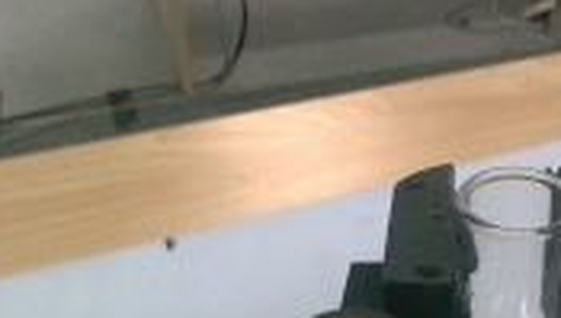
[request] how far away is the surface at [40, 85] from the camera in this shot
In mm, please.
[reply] 1693
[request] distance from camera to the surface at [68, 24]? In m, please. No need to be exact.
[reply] 1.92
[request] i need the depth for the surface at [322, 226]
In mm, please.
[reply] 291
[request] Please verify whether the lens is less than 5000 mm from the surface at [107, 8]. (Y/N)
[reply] Y.
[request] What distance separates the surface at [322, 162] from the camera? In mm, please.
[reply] 356
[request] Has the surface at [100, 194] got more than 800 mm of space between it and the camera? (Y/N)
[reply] N.
